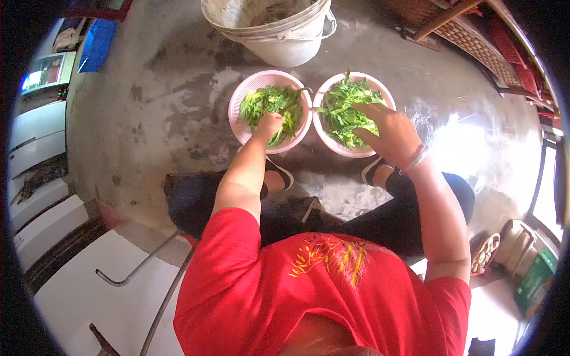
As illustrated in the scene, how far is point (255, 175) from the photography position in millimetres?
369

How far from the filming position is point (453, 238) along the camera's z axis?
187 mm

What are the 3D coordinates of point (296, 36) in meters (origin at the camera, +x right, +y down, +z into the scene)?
(0.017, -0.328, 0.312)

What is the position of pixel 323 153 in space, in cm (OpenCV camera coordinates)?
(13.4, -11.2, 68.9)

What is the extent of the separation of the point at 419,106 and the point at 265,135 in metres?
0.61

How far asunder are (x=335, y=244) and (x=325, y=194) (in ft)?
1.61

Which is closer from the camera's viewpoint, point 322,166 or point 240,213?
point 240,213

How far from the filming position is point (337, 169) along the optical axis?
696 millimetres

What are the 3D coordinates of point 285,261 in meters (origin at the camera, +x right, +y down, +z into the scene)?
(-0.003, 0.103, 0.226)

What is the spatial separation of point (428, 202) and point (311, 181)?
530 millimetres

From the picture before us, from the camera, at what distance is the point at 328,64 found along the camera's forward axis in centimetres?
55.6

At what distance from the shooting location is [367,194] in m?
0.69

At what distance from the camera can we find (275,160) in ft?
2.38

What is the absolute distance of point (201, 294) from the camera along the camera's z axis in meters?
0.16

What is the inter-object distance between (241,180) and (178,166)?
2.184ft

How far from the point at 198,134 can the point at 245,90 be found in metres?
0.32

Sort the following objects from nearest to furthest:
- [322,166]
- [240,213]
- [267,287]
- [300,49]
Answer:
[267,287], [240,213], [300,49], [322,166]

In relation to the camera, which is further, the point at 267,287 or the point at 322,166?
the point at 322,166

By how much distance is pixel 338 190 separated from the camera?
2.362 feet

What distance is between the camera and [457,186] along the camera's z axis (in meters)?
0.24

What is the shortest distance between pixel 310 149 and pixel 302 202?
219 mm

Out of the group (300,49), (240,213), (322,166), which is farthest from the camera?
(322,166)

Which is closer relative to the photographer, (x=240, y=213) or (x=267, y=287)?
(x=267, y=287)
